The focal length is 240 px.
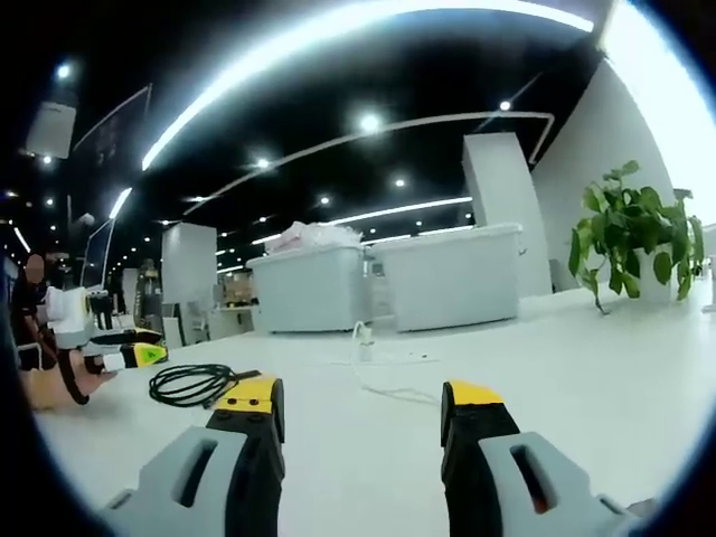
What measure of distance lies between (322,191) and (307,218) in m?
0.911

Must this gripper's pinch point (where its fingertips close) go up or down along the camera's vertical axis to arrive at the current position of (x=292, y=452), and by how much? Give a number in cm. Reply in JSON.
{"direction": "down", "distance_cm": 10.0}

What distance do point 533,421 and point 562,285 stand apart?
394.1 cm

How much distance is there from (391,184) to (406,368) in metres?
4.377

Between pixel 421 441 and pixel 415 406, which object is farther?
pixel 415 406

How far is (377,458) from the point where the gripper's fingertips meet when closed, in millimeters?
91

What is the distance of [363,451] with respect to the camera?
150 millimetres

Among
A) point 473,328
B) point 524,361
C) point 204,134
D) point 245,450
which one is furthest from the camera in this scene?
point 204,134

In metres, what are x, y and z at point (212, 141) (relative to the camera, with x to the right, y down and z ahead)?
(-2.140, -1.742, 2.358)

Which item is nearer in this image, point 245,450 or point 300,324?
point 245,450

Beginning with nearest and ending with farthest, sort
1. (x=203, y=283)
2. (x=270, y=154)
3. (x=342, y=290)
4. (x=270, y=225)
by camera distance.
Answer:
(x=342, y=290), (x=270, y=154), (x=203, y=283), (x=270, y=225)

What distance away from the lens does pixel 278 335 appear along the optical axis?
2.491 feet

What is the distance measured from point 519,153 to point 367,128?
6.448ft

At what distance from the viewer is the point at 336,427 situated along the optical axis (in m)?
0.190

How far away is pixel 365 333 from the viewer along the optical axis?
1.329 ft

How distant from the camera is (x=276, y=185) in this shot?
3945 millimetres

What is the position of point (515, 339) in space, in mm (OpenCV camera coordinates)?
(272, 132, 366)

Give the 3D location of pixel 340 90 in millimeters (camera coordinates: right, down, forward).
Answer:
(-310, -1980, 2059)

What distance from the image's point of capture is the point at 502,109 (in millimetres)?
1946

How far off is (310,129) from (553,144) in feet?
11.699

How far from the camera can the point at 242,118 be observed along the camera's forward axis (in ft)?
7.060

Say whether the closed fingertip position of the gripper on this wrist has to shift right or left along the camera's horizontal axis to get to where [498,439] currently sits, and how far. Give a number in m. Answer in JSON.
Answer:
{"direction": "right", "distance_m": 0.030}

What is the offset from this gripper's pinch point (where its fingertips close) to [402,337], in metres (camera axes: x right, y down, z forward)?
(0.071, 0.114, 0.436)

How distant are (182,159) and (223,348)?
11.689 feet

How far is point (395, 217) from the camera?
5.350 m

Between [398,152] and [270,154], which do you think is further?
[398,152]

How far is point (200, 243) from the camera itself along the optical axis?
4.310 metres
